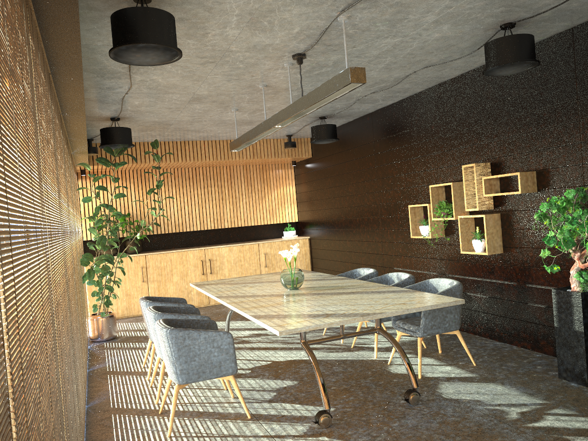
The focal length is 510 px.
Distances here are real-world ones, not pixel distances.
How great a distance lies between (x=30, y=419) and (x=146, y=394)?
4.35m

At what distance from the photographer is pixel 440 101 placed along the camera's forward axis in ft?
23.5

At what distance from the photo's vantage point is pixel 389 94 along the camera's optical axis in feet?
24.9

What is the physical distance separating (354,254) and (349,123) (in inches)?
98.5

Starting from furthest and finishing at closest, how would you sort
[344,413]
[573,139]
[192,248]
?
1. [192,248]
2. [573,139]
3. [344,413]

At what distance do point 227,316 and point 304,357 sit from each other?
1.50 m

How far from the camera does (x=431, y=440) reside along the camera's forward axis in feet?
13.0

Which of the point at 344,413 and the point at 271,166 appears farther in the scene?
the point at 271,166

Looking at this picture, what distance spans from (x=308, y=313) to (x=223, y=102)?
12.5 ft

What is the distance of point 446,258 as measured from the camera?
731cm

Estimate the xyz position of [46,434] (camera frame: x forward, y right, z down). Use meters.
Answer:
(1.83, -0.89, 0.77)

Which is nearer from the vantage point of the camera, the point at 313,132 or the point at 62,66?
the point at 62,66

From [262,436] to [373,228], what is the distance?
5430mm

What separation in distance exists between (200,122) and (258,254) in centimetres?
385

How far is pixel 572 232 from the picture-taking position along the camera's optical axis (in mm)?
4640

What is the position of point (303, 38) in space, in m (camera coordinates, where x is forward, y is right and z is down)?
(4.86, 0.09, -1.73)

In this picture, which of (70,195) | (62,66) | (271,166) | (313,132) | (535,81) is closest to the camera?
(62,66)

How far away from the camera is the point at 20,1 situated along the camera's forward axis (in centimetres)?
224

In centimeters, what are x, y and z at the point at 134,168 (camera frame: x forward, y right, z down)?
(1086, -341, -111)

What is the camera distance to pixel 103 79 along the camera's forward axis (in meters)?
5.65

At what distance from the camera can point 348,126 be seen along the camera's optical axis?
9688mm

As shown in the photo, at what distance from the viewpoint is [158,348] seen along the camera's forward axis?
17.7ft

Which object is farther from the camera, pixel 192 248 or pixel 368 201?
pixel 192 248
